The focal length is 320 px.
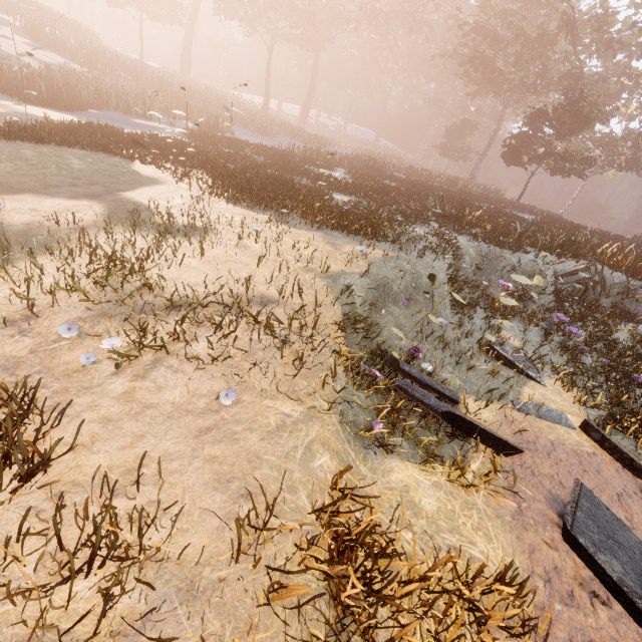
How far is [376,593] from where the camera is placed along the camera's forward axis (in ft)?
8.65

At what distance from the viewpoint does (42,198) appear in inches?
278

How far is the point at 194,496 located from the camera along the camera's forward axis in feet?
9.62

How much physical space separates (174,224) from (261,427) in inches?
219

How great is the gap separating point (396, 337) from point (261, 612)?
5293 mm

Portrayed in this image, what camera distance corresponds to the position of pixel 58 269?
4832 millimetres

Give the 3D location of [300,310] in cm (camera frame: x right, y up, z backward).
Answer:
(-33, 17, -518)

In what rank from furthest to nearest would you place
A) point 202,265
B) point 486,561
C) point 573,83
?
1. point 573,83
2. point 202,265
3. point 486,561

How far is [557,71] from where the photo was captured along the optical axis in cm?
3800

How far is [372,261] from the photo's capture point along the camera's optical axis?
24.1ft

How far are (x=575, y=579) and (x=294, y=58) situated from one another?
294 feet

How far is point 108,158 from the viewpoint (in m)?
9.84

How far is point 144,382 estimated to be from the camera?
385cm

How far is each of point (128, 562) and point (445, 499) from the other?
129 inches

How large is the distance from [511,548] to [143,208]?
9185mm

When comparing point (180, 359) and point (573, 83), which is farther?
point (573, 83)

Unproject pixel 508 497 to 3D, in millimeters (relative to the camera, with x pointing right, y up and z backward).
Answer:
(2370, -2230, -4066)

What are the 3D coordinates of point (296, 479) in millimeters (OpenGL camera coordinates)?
(-251, -1623, -3277)

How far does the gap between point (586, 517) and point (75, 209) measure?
34.1 ft

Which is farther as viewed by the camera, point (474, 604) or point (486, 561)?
point (486, 561)

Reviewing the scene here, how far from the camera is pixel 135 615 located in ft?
7.14

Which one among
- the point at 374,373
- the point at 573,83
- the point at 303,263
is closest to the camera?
the point at 374,373

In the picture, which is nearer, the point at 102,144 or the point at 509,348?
the point at 509,348
